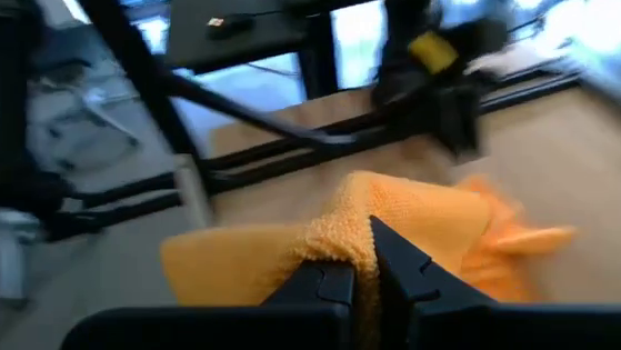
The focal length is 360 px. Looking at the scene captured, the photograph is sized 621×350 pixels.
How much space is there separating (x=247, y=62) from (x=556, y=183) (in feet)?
2.294

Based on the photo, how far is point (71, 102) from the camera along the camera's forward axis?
225.7 cm

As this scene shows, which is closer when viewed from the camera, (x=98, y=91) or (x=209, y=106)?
(x=209, y=106)

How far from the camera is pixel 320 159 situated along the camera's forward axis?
653mm

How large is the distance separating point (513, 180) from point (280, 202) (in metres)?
0.382

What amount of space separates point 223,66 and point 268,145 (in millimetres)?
297

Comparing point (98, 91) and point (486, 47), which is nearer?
point (486, 47)

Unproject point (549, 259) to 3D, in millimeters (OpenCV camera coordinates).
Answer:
(323, 114, 471)

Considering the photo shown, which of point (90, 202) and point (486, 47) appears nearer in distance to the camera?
point (486, 47)

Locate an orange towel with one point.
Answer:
[410, 230]

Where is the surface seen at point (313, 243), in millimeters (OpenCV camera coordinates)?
(1, 15, 80)

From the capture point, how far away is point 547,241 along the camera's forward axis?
1.460 ft

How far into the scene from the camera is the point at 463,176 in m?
0.586

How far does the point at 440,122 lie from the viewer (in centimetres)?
37.3

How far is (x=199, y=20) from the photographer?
0.978m

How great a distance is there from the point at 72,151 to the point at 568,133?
7.519 ft

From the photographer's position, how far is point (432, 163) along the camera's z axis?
0.615 meters

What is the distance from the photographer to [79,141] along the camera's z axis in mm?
2108
